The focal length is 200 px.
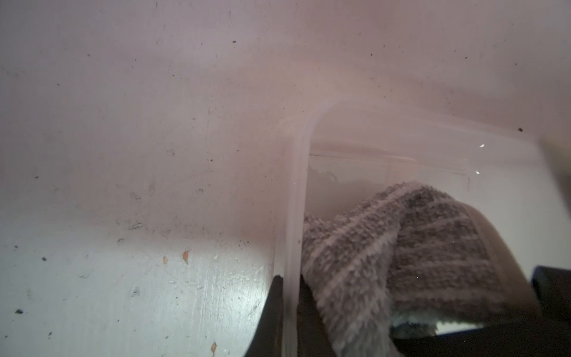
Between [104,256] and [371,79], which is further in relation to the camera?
[371,79]

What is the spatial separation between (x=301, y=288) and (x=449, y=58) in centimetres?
20.9

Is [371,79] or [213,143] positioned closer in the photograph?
[213,143]

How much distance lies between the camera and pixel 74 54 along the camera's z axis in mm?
116

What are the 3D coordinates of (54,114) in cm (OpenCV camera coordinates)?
(-13.3, -3.3, 11.4)

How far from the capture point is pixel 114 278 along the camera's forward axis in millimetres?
121

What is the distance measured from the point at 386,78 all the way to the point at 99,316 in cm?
24.6

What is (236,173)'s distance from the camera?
13.5 cm

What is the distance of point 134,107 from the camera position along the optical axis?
12.2 cm

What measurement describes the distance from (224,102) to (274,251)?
0.102 metres

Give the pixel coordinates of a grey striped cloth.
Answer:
(401, 247)

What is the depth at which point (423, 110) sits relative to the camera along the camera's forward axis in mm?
164

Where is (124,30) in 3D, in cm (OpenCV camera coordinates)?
(-9.8, -8.2, 12.1)

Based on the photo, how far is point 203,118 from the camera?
0.130 m

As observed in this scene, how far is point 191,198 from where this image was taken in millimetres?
129

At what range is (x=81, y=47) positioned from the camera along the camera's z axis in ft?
0.381

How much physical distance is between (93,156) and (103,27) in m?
0.072
